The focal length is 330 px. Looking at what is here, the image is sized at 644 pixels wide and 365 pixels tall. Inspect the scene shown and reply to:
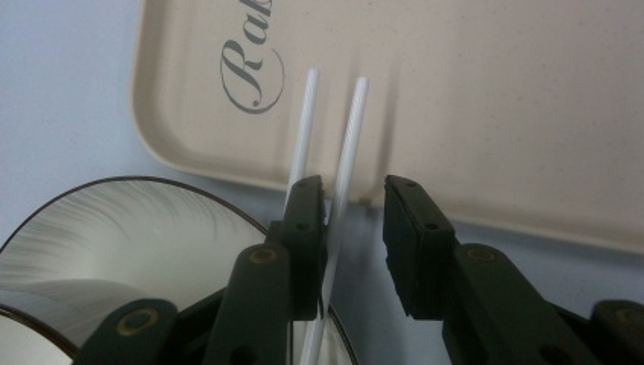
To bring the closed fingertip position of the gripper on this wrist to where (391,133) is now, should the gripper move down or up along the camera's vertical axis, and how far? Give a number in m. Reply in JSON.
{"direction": "up", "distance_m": 0.025}

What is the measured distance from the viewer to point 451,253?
6.9 cm

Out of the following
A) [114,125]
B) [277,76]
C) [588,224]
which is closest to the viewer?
[588,224]

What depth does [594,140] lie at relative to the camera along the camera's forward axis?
11.0 centimetres

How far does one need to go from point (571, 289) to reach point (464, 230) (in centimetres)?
4.0

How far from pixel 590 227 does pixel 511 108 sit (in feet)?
0.156

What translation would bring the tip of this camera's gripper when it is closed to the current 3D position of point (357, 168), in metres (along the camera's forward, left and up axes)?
(0.017, -0.004, 0.012)

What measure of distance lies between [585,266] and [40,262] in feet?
0.709

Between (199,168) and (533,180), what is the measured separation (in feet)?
0.423

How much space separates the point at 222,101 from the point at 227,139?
0.017 metres

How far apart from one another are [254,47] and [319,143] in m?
0.051

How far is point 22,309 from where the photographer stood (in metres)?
0.080

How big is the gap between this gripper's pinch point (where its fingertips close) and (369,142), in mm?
28

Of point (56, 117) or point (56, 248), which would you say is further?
point (56, 117)

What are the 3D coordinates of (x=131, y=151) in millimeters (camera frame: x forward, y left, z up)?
(161, 93, 15)

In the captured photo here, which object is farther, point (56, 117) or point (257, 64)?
point (56, 117)

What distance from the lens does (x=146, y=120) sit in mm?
146

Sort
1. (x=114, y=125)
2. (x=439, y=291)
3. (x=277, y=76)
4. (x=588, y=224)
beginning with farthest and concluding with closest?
(x=114, y=125)
(x=277, y=76)
(x=588, y=224)
(x=439, y=291)

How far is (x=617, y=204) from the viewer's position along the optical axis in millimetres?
108

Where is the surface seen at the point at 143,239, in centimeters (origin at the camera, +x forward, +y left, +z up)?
(14.6, 7.9, -2.6)

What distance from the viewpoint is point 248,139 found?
0.463 ft

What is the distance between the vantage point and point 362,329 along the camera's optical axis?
0.133 meters

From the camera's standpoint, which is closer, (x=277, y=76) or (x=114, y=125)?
(x=277, y=76)

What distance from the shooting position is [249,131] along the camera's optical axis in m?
0.141

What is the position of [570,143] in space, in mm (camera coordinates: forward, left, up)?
(112, -86, 13)

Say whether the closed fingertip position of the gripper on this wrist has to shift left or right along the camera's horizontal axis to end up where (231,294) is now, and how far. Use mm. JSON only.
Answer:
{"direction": "left", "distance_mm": 27}

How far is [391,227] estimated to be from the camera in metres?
0.089
